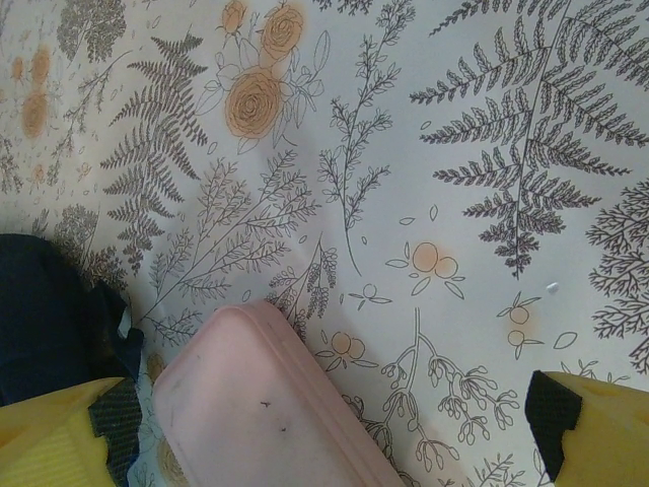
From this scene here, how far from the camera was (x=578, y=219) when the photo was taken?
146mm

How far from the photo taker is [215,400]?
0.606ft

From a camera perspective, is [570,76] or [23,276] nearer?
[570,76]

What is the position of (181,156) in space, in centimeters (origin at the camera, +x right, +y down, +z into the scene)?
(-9.2, -5.4, 24.7)

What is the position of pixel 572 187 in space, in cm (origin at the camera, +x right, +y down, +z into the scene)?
(9.2, -2.1, 14.7)

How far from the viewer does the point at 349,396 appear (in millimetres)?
187

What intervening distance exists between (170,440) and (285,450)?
0.229 ft

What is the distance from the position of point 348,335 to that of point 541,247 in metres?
0.092

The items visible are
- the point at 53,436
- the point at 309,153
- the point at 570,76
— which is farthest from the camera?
the point at 309,153

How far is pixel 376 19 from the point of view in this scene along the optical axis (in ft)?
0.616

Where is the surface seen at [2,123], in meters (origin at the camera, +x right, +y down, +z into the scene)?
(-0.298, -0.110, 0.359)

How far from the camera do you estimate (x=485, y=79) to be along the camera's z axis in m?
0.164

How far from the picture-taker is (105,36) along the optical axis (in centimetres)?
28.9

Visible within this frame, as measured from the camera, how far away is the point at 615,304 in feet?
0.459

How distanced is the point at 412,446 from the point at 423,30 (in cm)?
18.5

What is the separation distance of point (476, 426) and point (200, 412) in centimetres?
12.5

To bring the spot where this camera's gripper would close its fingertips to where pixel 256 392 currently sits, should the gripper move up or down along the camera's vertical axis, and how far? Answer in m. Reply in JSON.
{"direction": "down", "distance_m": 0.030}

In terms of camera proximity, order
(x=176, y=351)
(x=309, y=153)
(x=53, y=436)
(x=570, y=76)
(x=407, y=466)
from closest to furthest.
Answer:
(x=53, y=436), (x=570, y=76), (x=407, y=466), (x=309, y=153), (x=176, y=351)

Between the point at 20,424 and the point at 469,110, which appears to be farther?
the point at 469,110

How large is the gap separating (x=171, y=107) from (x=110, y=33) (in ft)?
0.314

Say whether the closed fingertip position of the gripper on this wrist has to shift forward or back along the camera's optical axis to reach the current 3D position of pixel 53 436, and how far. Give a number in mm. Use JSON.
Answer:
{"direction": "back", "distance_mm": 26}

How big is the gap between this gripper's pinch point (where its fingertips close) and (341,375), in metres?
0.101

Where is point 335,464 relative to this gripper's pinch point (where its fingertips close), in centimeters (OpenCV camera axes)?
(0.2, 5.3, 6.5)

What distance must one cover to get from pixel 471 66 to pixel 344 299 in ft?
0.385

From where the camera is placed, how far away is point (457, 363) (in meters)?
0.165

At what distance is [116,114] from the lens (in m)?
0.280

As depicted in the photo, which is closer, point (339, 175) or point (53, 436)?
point (53, 436)
